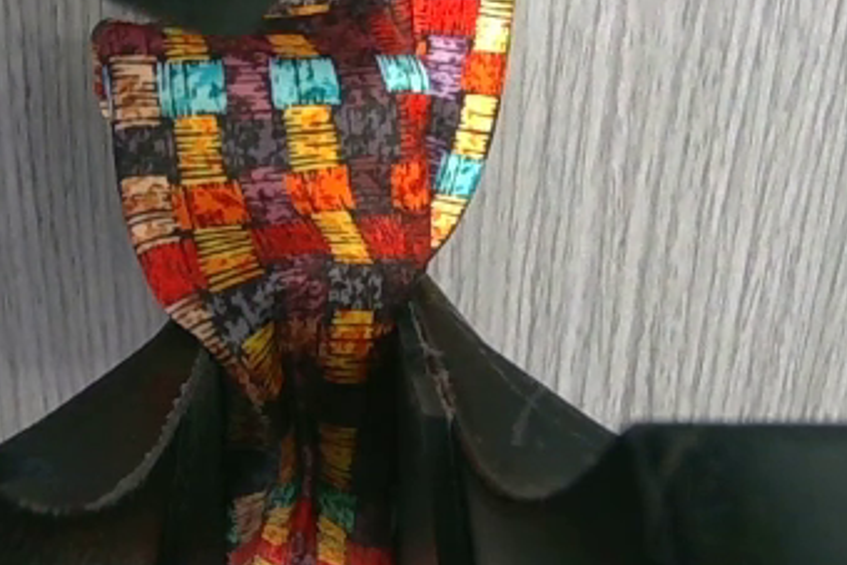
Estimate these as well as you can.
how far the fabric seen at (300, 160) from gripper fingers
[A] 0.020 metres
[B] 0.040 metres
B
